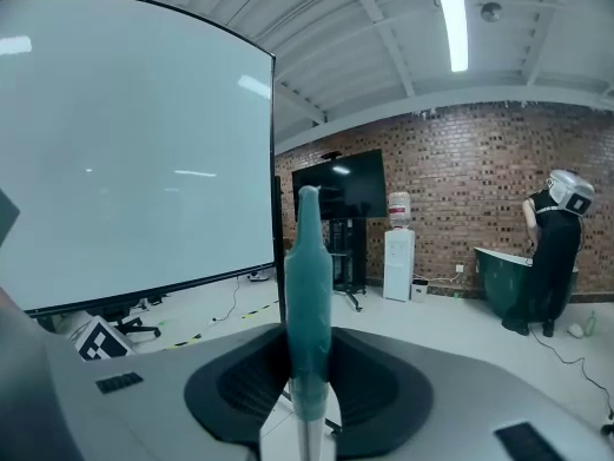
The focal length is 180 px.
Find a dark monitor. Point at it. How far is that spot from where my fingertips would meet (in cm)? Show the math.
Where the fingertips would meet: pixel (303, 322), depth ~ 10.7 cm
Dark monitor: pixel (352, 183), depth ~ 174.7 cm
Forward = object depth - fingertip depth = 174.7 - 10.7 = 164.0 cm
Right of the fingertips ~ 40.4 cm
Down from the fingertips ~ -62.2 cm
Distance = sqrt(forward**2 + right**2 + down**2) = sqrt(164.0**2 + 40.4**2 + (-62.2)**2) = 180.0 cm
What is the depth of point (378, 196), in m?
1.609
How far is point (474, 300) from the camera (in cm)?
157.7
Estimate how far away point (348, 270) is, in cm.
213.7
